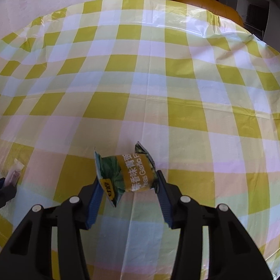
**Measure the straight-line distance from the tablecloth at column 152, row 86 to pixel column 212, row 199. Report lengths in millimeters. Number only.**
180

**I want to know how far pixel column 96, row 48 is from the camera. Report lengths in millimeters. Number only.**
236

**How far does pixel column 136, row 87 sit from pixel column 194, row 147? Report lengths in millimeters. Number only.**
126

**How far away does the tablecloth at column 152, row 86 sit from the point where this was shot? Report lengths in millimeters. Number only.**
200

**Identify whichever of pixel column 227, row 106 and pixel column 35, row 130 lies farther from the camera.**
pixel column 227, row 106

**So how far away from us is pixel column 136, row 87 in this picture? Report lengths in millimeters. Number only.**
198

